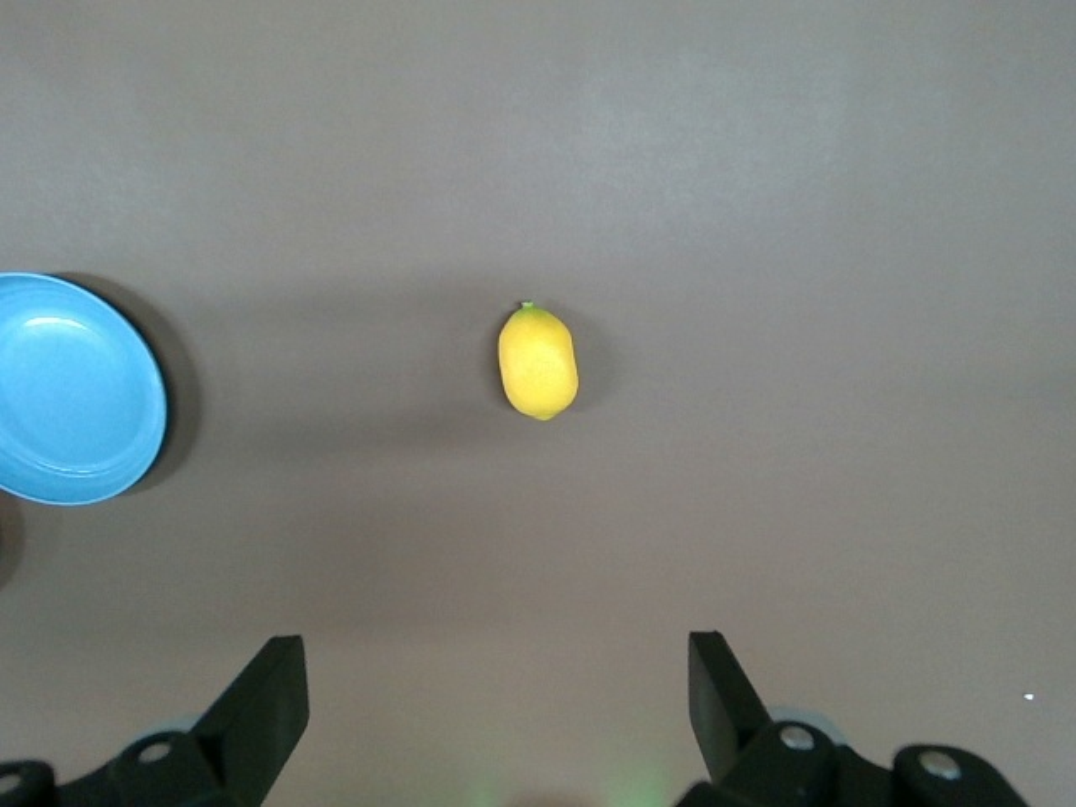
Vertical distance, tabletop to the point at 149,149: 0.0 cm
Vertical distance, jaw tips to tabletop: 38.5 cm
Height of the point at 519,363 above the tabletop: 5.0 cm
